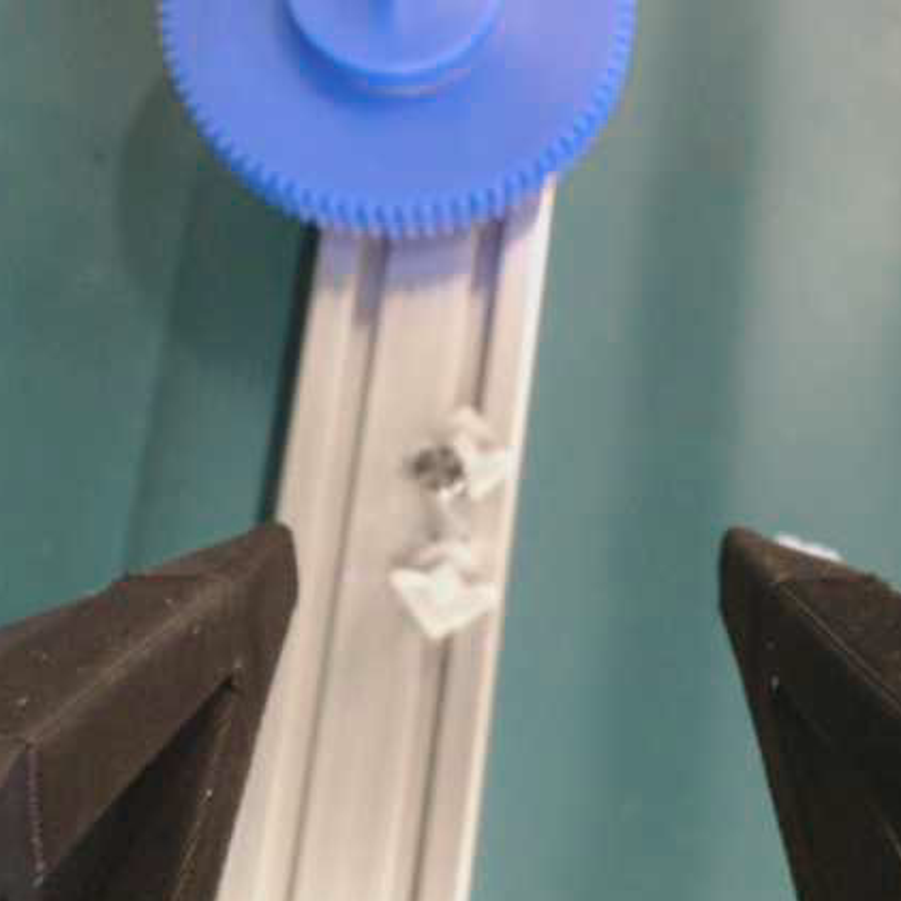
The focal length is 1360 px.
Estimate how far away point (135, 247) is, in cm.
35.7
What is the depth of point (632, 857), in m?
0.325
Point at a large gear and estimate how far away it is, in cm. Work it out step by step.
Location: (399, 118)
Edge pixels: (193, 118), (606, 118)
Apparent size = 606 - 193 = 413 px
Physical size ~ 9.7 cm
Distance = focal length * physical size / apparent size = 1360 * 9.7 / 413 = 31.9 cm
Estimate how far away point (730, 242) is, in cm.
35.8
